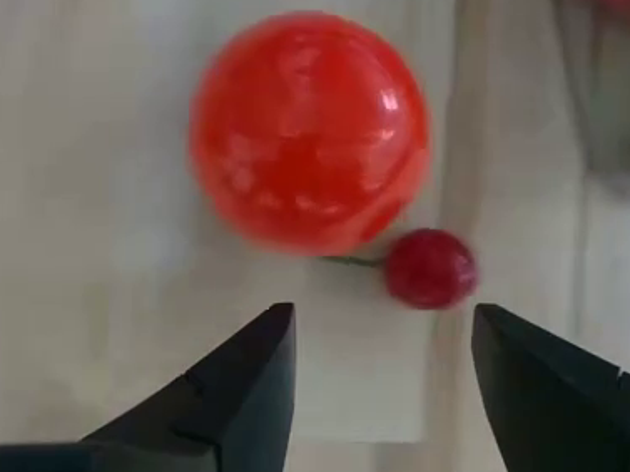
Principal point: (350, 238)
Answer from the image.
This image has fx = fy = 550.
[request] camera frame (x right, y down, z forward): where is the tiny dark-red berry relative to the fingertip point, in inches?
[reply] 0.4, -0.4, 1.1
